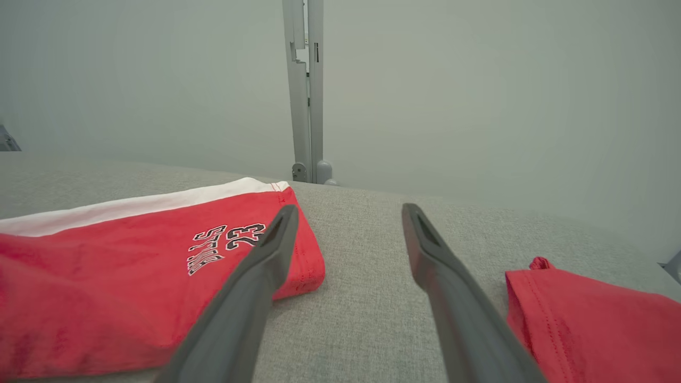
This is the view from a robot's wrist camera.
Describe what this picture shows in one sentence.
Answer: Two grey gripper fingers reach over a grey fabric-like surface with a red and white garment printed with lettering on the left, a plain red cloth on the right, and a pale wall with an upright metal post behind.
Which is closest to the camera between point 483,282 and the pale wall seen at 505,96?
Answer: point 483,282
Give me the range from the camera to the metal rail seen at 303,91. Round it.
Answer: roughly 0.58 meters
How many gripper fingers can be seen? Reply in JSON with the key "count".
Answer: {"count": 2}
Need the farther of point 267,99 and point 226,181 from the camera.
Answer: point 267,99
